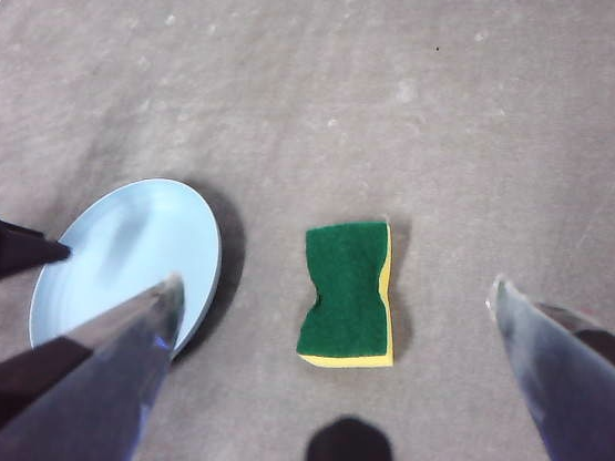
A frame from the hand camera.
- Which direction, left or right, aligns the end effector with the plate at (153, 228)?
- I'm going with left.
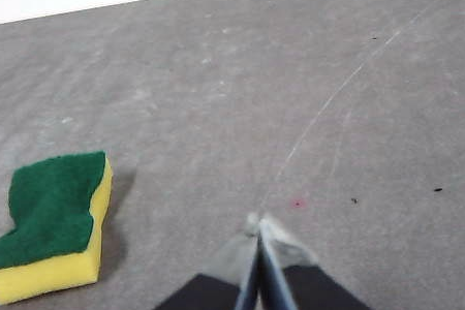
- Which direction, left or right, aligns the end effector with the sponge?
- I'm going with left.
